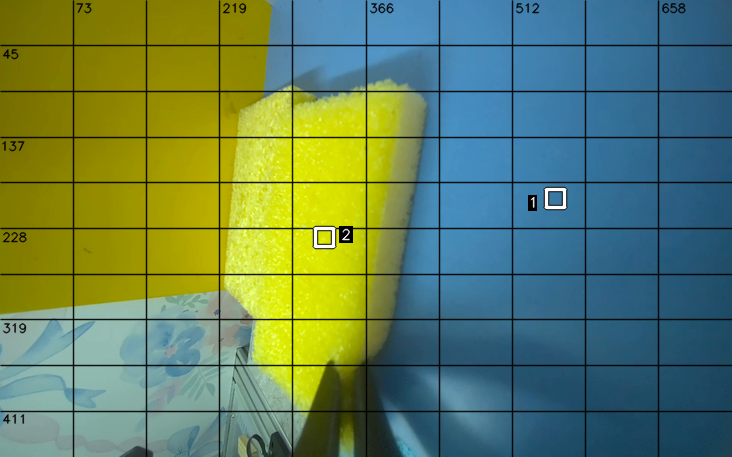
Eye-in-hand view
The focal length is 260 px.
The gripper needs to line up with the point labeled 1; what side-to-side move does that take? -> right 48 mm
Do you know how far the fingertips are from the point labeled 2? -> about 48 mm
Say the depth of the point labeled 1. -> about 57 mm
